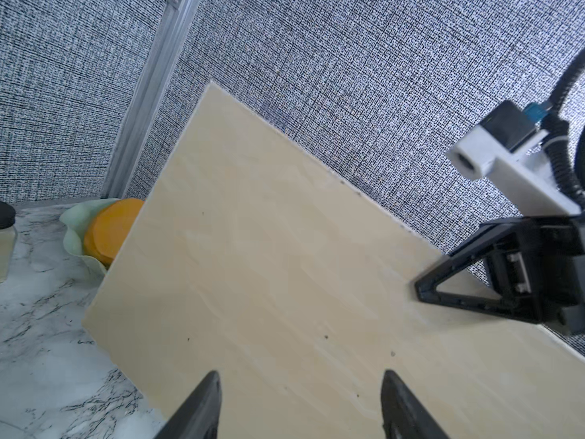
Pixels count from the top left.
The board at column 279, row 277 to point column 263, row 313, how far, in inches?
That's roughly 1.3 inches.
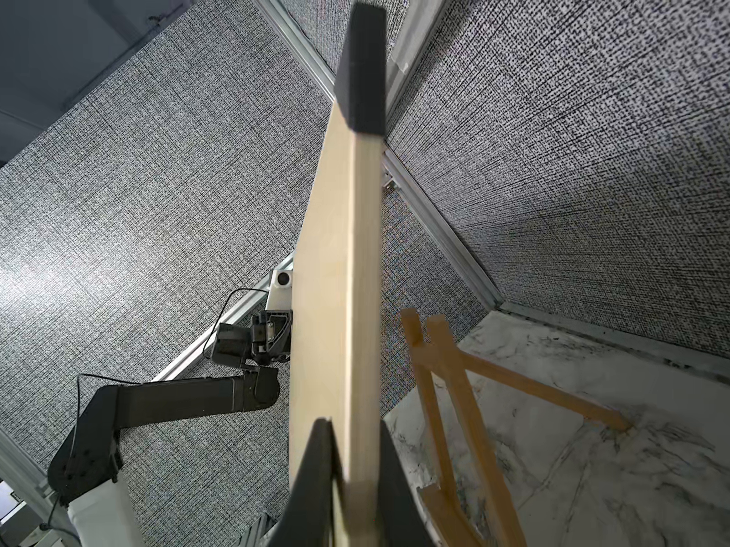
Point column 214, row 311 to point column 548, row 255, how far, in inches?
That's roughly 26.5 inches.
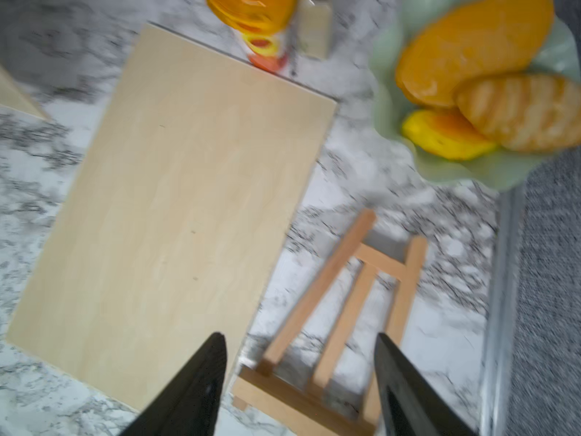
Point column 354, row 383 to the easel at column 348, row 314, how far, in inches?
That's roughly 3.4 inches.
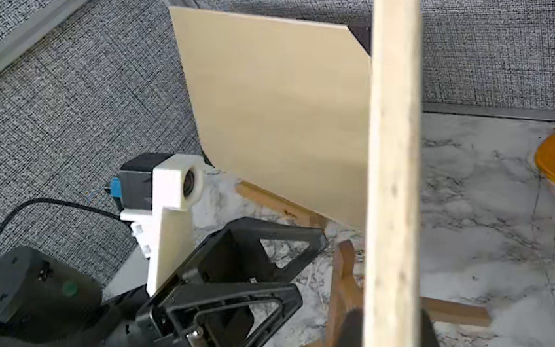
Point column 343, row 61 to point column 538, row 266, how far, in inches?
That's roughly 14.7 inches.
